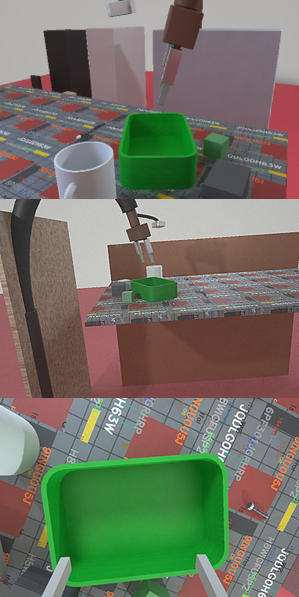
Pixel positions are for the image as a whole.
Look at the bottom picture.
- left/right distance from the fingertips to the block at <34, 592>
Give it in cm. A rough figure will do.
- 13 centimetres to the left
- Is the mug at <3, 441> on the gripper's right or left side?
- left
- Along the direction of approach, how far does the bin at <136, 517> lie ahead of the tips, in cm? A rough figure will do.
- 15 centimetres
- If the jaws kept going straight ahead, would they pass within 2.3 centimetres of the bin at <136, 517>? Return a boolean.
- false
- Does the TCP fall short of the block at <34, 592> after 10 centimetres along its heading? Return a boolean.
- false
